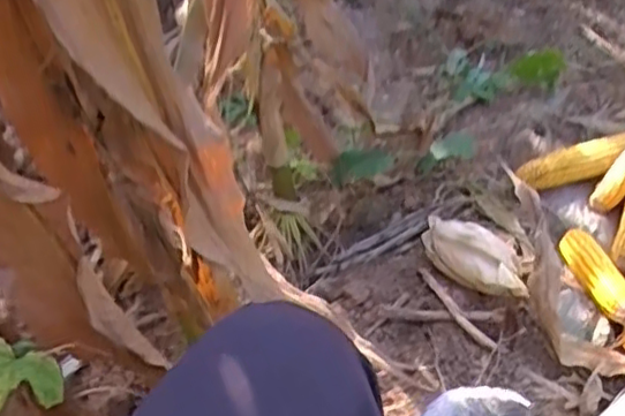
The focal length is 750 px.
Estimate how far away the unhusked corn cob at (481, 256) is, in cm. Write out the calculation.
Opposite edges: (421, 236), (521, 273)
Physical span ≈ 14.8 cm
Span in the image = √((521 - 421)² + (273 - 236)²) = 107 px
Distance from the camera = focal length × physical span / span in the image = 750 × 14.8 / 107 = 103.7 cm
